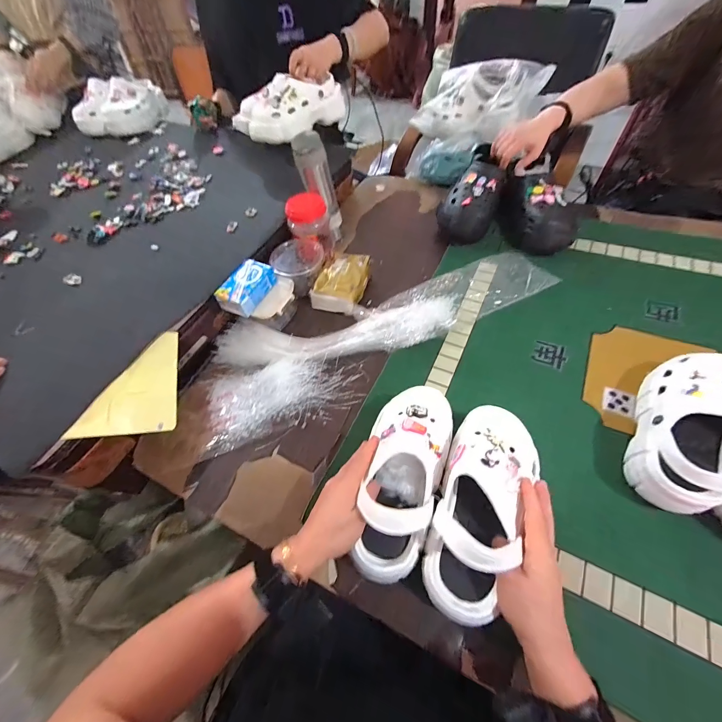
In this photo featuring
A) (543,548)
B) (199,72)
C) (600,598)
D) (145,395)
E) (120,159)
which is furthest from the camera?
(199,72)

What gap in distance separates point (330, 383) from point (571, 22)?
1271 millimetres

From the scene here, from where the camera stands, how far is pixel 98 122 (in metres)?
0.999

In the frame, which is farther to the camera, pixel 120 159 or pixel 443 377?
pixel 120 159

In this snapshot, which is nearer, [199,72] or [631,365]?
[631,365]

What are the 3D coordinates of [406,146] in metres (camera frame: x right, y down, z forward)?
(0.168, -0.795, 1.222)

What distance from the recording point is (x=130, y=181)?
0.887 meters

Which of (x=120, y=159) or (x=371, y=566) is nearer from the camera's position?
(x=371, y=566)

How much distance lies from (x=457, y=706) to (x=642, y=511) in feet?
1.129

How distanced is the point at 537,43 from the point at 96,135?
1.384 m

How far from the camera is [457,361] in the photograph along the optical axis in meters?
0.603

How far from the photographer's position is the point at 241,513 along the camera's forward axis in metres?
0.488

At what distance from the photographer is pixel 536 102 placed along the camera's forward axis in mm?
945

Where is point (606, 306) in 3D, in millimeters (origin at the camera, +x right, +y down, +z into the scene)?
(474, -105, 636)

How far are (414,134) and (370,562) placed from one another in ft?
4.435

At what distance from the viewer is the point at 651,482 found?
0.415 m

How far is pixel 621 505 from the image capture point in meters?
0.455

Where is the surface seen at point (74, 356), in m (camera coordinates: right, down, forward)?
(-0.558, -0.009, 0.642)

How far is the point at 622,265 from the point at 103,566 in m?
1.200

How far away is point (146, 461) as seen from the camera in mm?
550

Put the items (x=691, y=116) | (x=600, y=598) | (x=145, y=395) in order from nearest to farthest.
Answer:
(x=600, y=598), (x=145, y=395), (x=691, y=116)

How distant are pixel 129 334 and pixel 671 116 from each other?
4.624 ft

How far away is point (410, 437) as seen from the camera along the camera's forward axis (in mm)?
413
